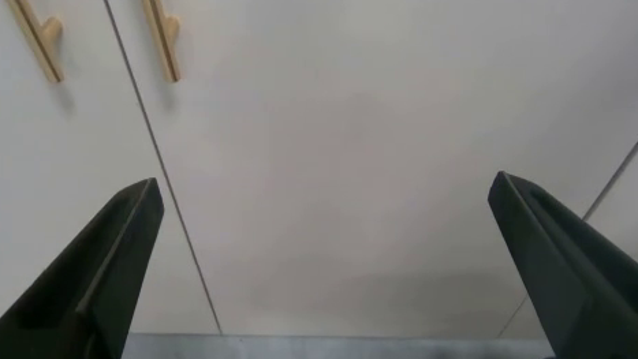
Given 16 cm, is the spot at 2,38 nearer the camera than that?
no
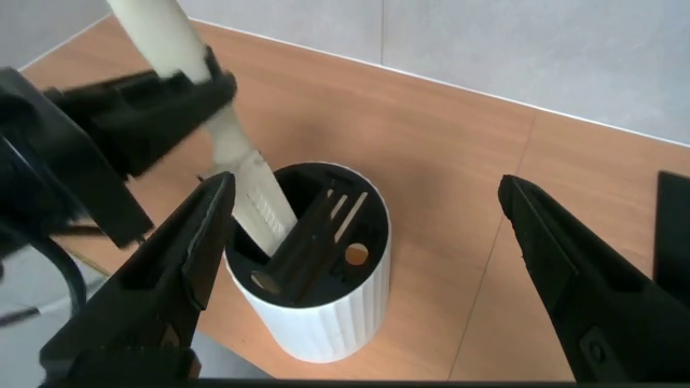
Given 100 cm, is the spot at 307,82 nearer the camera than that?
yes
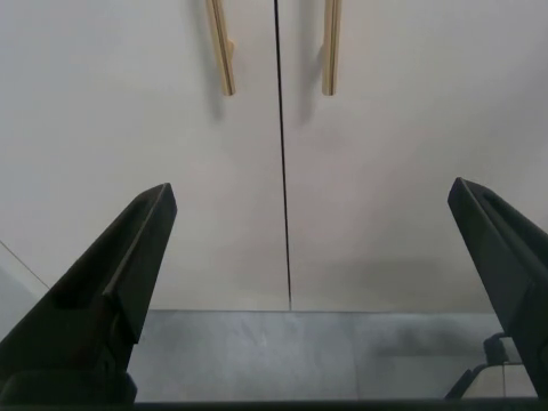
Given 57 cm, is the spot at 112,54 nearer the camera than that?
yes
